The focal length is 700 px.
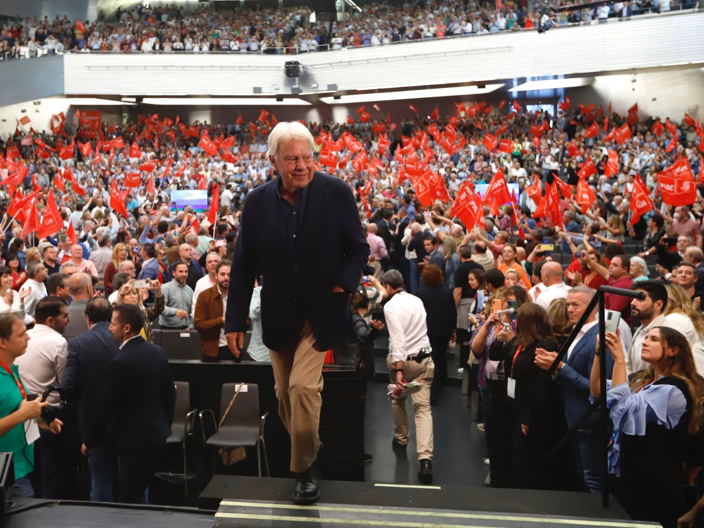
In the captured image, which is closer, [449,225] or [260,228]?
[260,228]

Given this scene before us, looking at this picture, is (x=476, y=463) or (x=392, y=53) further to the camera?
(x=392, y=53)

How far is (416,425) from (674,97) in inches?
898

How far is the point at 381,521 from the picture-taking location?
119 inches

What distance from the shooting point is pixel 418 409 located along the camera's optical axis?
6.22 m

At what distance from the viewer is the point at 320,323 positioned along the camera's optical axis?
3105 mm

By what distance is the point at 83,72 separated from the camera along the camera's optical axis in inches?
1148

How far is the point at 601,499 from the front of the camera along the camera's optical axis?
3.36m

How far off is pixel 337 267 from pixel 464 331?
5.71 meters

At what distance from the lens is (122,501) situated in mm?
4491

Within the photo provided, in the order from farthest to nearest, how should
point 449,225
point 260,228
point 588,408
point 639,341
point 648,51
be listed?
point 648,51
point 449,225
point 639,341
point 588,408
point 260,228

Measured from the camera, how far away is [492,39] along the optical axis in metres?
26.3

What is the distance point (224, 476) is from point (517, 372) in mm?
2127

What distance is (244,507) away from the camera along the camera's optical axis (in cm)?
314

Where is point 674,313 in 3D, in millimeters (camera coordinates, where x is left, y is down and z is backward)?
(-2411, 371, -5178)

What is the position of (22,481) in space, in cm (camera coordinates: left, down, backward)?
(201, 133, -428)

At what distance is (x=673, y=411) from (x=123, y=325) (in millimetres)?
3341

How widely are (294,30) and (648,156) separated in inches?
720

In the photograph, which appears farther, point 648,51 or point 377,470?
point 648,51

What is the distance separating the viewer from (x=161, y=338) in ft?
23.2

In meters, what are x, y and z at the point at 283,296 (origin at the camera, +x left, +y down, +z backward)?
(0.31, 0.15, -3.12)

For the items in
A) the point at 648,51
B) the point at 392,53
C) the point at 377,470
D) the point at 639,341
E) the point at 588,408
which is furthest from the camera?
the point at 392,53

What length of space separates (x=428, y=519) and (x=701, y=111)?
24497 millimetres
